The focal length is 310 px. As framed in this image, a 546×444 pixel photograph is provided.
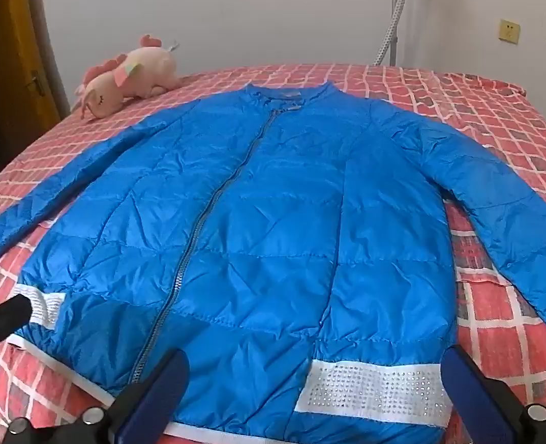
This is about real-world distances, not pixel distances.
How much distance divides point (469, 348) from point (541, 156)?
1.343ft

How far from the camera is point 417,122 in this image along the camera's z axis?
41.8cm

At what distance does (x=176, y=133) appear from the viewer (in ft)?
1.607

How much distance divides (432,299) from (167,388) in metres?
0.184

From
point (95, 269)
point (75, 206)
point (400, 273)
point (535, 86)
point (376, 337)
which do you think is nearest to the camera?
point (376, 337)

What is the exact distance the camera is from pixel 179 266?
26.8 centimetres

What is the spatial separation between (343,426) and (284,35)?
1.297m

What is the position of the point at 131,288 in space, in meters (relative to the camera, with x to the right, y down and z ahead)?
(-0.130, 0.056, 0.260)

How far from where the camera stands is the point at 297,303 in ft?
0.737

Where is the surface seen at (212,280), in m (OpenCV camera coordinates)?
(-0.051, 0.047, 0.252)

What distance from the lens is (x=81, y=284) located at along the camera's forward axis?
271mm

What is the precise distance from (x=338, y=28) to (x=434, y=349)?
1203 millimetres

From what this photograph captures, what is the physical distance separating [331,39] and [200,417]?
125.9 centimetres

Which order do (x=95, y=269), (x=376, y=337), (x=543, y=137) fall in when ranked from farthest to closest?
(x=543, y=137), (x=95, y=269), (x=376, y=337)

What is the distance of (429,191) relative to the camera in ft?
0.975

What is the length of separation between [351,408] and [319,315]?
7.2 centimetres

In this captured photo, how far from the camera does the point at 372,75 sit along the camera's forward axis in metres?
0.689

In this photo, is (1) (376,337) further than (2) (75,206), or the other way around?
(2) (75,206)

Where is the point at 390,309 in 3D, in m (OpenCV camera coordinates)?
(0.083, 0.062, 0.205)

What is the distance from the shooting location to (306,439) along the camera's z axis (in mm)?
153

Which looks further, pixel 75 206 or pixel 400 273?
pixel 75 206

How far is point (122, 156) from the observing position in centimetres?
45.2

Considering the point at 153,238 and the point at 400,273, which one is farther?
the point at 153,238
